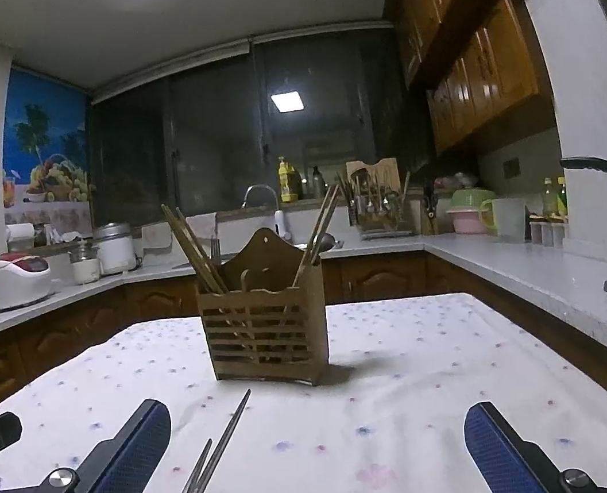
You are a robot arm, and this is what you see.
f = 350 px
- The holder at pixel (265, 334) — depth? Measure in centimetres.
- 40.0 centimetres
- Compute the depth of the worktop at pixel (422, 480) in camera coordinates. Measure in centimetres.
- 19.6 centimetres
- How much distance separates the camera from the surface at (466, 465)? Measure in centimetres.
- 19.9 centimetres
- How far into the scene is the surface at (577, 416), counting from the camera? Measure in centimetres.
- 21.0 centimetres
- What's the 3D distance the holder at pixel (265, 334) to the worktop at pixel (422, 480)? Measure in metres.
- 0.247 metres
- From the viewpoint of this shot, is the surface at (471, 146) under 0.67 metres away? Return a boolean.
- False
